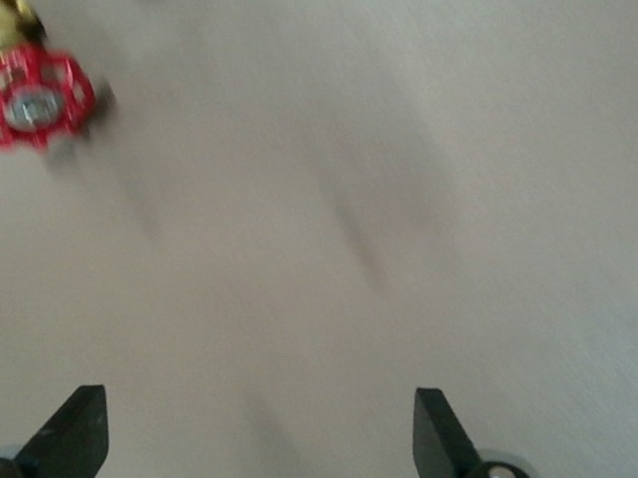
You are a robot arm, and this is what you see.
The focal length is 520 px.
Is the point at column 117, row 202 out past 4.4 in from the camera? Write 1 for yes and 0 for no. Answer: 1
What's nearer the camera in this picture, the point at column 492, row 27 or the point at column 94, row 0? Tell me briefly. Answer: The point at column 492, row 27.
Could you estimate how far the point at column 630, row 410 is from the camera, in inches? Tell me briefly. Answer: Approximately 8.0 in.
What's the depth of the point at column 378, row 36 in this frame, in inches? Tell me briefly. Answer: 7.9 in or so.
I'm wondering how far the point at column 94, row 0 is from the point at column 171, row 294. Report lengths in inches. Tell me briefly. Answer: About 5.5 in apart.
